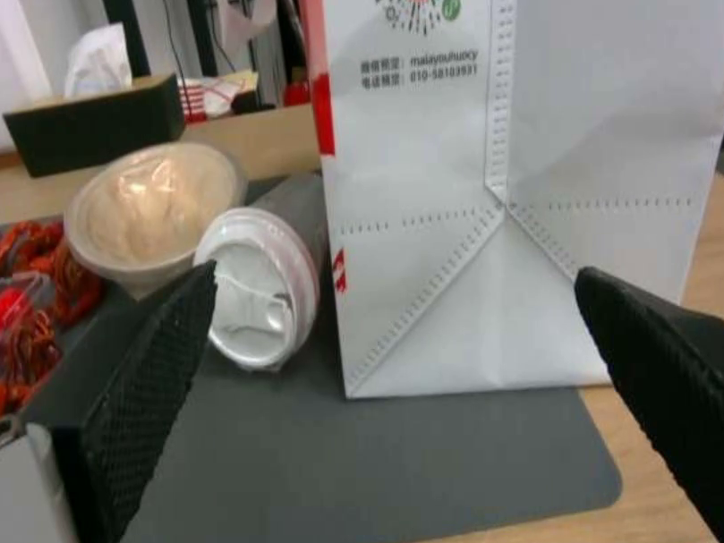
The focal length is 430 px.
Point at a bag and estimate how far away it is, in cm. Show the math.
Location: (518, 156)
Opposite edges: (322, 165), (715, 165)
Size in the image = 715 - 322 = 393 px
True size ~ 19.5 cm
Distance from the camera = focal length * true size / size in the image = 430 * 19.5 / 393 = 21.3 cm
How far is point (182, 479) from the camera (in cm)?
26.3
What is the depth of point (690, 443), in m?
0.081
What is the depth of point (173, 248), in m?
0.427
